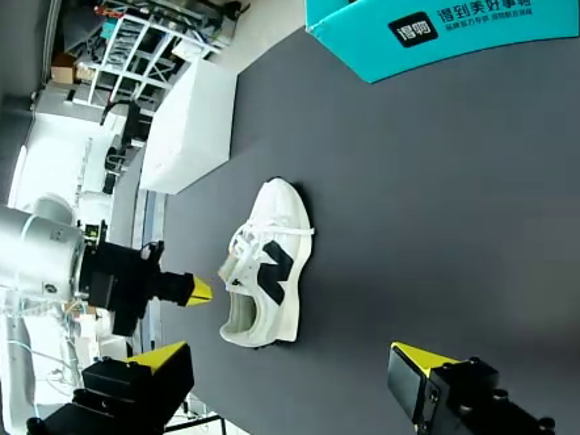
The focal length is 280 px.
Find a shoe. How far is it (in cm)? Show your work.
Pixel: (269, 249)
Opposite edges: (251, 347), (279, 179)
Apparent span = √((279 − 251)² + (347 − 179)²) = 170 px
Physical span ≈ 28.3 cm
Distance = focal length × physical span / apparent span = 280 × 28.3 / 170 = 46.6 cm
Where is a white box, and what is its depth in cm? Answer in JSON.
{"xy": [188, 143], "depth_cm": 59.1}
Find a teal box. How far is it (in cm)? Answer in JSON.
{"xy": [360, 28], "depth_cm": 27.0}
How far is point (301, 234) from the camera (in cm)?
44.9
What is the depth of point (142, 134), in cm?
318.1
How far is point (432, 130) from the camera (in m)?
0.32
